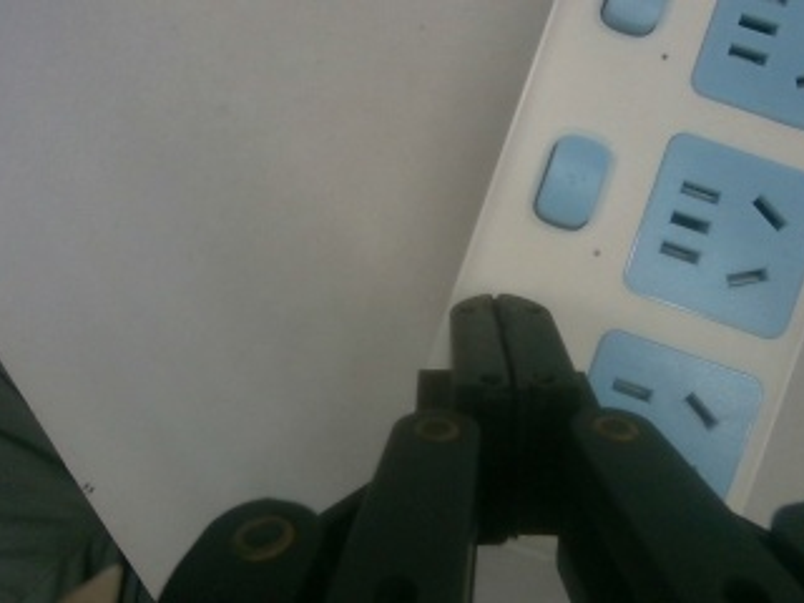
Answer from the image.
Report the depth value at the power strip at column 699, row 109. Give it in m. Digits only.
0.109
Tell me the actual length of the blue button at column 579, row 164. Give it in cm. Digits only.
1.8
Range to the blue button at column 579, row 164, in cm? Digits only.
10.8
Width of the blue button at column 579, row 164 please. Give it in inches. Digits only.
0.5
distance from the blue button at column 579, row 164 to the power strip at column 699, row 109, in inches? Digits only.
1.1
